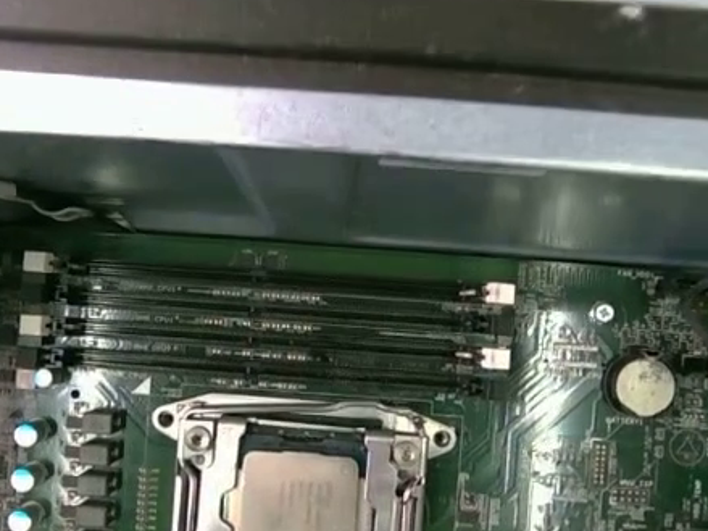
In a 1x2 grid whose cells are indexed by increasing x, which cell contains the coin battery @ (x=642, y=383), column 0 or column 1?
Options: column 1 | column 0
column 1
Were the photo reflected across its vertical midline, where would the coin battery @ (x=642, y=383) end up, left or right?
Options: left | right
left
